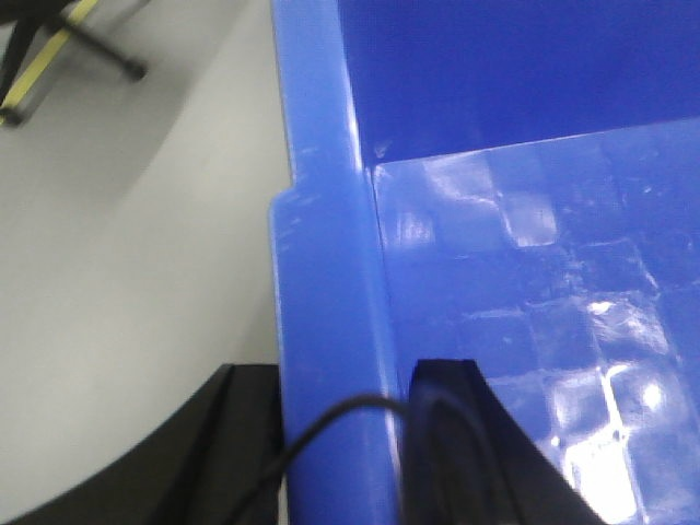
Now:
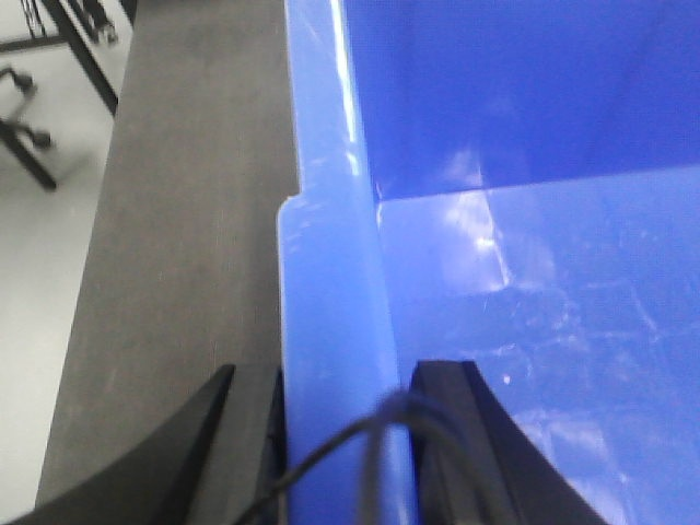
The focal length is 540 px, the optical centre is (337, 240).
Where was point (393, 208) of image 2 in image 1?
[392, 169]
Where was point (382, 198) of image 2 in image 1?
[380, 159]
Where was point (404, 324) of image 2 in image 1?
[407, 300]
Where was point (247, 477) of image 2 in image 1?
on the gripper
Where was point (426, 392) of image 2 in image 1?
on the gripper
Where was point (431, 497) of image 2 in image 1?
on the gripper
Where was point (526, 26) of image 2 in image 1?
out of view
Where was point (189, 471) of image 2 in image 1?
on the gripper
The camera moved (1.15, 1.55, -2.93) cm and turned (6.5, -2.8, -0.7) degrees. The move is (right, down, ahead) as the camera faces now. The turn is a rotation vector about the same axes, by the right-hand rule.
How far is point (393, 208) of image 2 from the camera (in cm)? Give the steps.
Match in image 1: (392, 169)
Lens distortion: small
Corrected for the turn = (392, 169) rotated by (-6.5, 2.8, 0.7) degrees = (419, 231)
Shift in x = 419 - 393 = 26 px
Pixels from centre = 419 - 337 = 82 px
Depth = (focal length * move right - pixels from centre * move ahead) / shift = (540 * 1.15 - 82 * (-2.93)) / 26 = (621 - (-240.26)) / 26 = 861.26 / 26 = 33.1 cm
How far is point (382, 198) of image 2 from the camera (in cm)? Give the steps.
Match in image 1: (380, 159)
Lens distortion: small
Corrected for the turn = (380, 159) rotated by (-6.5, 2.8, 0.7) degrees = (407, 221)
Shift in x = 407 - 382 = 25 px
Pixels from centre = 407 - 337 = 70 px
Depth = (focal length * move right - pixels from centre * move ahead) / shift = (540 * 1.15 - 70 * (-2.93)) / 25 = (621 - (-205.1)) / 25 = 826.1 / 25 = 33.0 cm
